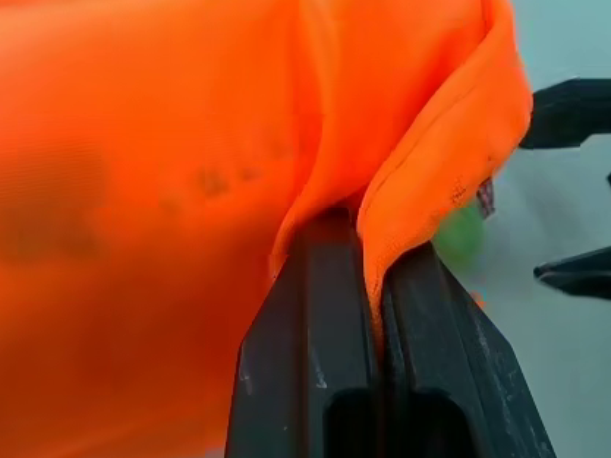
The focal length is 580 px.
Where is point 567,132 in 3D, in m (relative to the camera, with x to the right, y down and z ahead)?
(0.093, -0.034, 0.203)

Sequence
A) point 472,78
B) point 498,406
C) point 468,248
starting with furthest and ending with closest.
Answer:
1. point 468,248
2. point 472,78
3. point 498,406

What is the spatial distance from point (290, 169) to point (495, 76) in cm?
3.5

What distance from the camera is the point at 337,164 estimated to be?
83 mm

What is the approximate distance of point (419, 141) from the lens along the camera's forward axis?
0.259 feet

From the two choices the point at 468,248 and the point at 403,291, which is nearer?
the point at 403,291

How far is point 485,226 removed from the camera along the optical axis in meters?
0.229

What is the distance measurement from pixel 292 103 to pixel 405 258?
0.113ft

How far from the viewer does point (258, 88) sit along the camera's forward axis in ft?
0.306

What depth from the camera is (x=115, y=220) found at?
0.086m

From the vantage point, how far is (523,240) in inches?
9.46

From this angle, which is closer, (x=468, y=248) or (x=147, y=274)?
(x=147, y=274)

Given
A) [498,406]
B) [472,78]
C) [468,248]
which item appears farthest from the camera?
[468,248]

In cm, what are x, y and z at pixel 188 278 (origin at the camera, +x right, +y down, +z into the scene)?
(-1.8, 0.8, 9.0)

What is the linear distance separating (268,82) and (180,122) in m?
0.016

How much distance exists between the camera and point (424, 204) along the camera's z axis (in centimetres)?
7.6

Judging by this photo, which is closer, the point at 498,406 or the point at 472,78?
the point at 498,406

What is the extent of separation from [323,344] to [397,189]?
24 mm

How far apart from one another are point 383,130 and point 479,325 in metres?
0.033

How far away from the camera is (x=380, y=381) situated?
0.209 ft

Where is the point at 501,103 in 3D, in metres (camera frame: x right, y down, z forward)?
(0.030, -0.019, 0.088)

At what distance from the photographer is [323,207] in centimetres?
8.2
